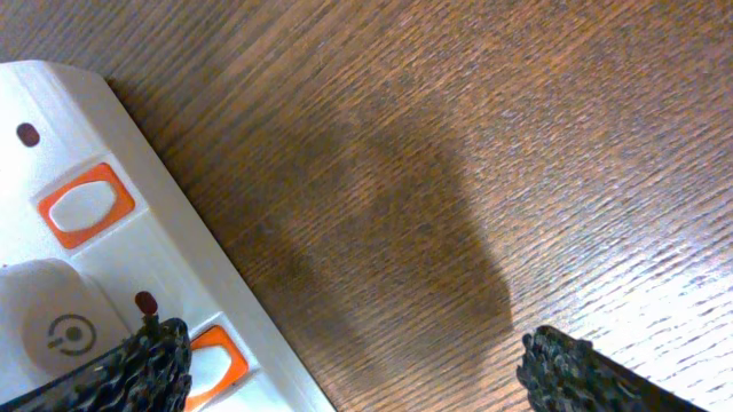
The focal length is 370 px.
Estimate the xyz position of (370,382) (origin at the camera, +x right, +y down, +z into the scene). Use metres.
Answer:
(0.002, 0.057, 0.118)

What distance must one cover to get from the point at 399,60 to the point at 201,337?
93 mm

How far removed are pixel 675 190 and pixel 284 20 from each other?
0.380ft

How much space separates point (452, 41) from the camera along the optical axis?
0.100 meters

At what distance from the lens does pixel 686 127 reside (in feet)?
0.305

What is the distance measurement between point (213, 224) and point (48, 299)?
4.7 cm

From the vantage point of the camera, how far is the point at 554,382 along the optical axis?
0.083m

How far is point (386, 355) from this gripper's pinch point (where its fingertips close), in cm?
2.5

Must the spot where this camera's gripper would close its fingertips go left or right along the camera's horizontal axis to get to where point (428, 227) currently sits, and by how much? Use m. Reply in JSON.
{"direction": "right", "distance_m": 0.019}

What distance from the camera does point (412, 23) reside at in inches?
3.98

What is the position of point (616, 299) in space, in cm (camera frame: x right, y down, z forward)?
(7.0, 2.6, 10.2)

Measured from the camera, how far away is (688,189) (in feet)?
0.311

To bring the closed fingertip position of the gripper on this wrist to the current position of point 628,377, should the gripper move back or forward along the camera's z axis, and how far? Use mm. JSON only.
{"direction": "back", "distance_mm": 29}

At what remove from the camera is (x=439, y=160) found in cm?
10.5

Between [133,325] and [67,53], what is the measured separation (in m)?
0.093

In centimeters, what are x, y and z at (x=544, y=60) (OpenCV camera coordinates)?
(4.7, -3.8, 9.6)

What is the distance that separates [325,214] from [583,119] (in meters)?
0.075

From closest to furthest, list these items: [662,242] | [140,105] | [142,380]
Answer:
[142,380] < [662,242] < [140,105]

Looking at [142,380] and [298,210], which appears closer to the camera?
[142,380]

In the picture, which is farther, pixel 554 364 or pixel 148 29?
pixel 148 29

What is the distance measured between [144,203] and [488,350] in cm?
10.7

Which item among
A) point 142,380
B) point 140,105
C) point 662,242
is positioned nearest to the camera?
point 142,380

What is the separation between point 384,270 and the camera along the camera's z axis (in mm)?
112

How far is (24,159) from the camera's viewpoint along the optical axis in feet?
0.326

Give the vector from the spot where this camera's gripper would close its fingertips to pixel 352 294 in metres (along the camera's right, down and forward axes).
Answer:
(-0.003, -0.007, 0.020)

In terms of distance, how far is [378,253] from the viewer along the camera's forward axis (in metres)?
0.112
